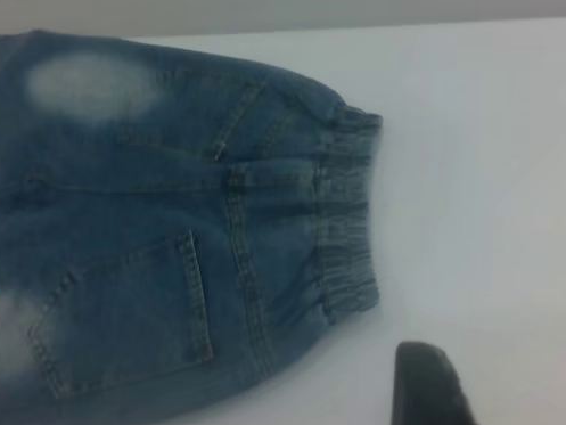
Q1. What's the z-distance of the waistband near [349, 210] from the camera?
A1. around 55.8 centimeters

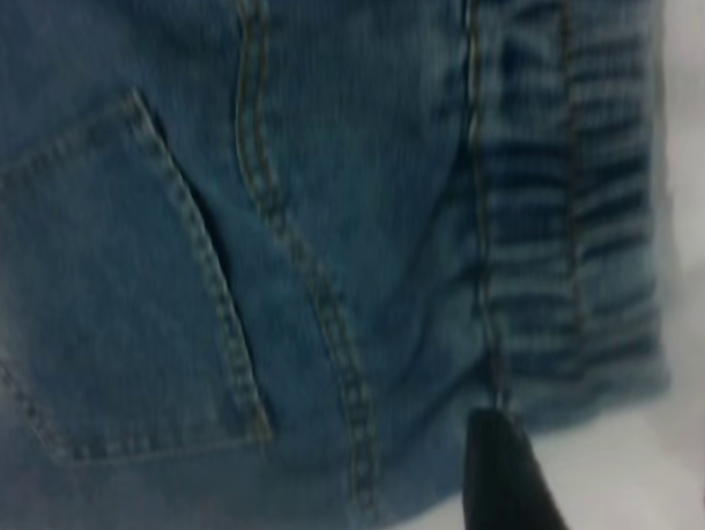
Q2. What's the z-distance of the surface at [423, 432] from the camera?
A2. around 19.8 centimeters

